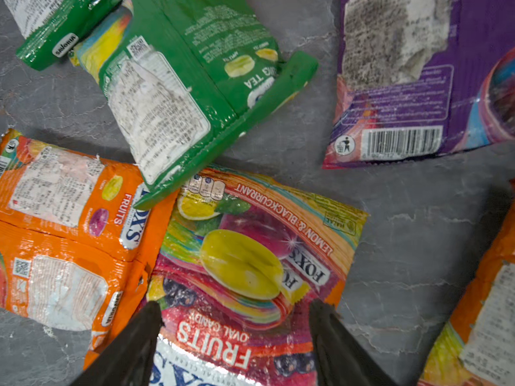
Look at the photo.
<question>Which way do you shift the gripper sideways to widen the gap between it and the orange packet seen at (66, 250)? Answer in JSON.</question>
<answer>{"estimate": "right"}</answer>
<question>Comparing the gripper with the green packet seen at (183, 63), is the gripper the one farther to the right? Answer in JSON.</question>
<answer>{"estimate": true}</answer>
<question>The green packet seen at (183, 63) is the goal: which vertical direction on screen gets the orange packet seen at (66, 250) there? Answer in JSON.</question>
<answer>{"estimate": "up"}</answer>
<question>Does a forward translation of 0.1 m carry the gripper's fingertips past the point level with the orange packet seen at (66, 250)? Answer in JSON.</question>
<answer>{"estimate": true}</answer>
